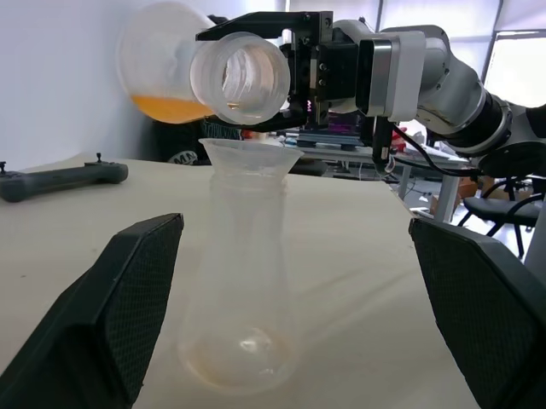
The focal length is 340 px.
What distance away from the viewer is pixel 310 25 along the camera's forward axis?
214mm

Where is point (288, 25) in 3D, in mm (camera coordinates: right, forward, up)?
(11, 211, 114)

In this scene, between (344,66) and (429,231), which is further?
(344,66)

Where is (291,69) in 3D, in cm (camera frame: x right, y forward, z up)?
(1.4, 23.4, 9.5)

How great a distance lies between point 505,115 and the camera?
1.020 ft

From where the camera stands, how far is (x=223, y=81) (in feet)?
0.653

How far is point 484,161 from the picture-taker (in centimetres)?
34.0

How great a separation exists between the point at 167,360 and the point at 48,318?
0.607 ft

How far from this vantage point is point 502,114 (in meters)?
0.311

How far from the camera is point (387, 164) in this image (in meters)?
0.222

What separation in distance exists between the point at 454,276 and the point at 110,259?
0.252 feet

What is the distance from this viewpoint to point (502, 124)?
0.311 metres

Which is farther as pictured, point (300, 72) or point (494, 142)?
point (494, 142)

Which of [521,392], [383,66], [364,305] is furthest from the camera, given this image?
[364,305]

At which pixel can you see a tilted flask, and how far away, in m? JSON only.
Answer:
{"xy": [200, 68], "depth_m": 0.194}

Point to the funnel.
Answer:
[249, 152]

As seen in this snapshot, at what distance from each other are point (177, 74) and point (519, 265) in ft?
0.789

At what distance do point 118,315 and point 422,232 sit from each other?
0.267ft

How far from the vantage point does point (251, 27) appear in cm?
20.1
